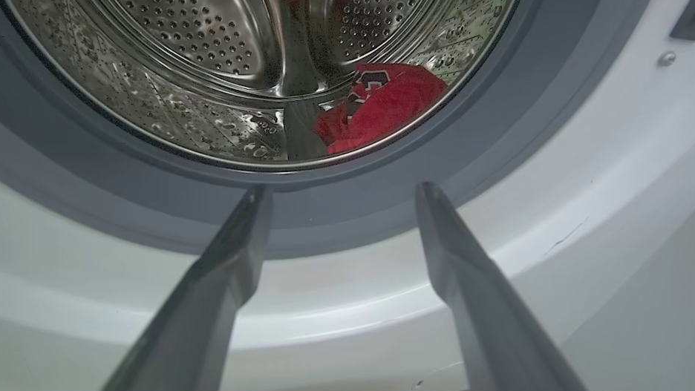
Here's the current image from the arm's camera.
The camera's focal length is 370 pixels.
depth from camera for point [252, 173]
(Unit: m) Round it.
Around 0.29 m.
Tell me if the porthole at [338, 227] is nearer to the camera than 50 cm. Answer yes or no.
Yes
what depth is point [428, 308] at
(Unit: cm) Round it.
Roughly 30 cm.
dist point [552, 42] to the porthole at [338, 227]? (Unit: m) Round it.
roughly 0.17 m
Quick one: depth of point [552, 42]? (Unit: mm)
Close to 193 mm.
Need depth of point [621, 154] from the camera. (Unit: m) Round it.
Maybe 0.23 m.
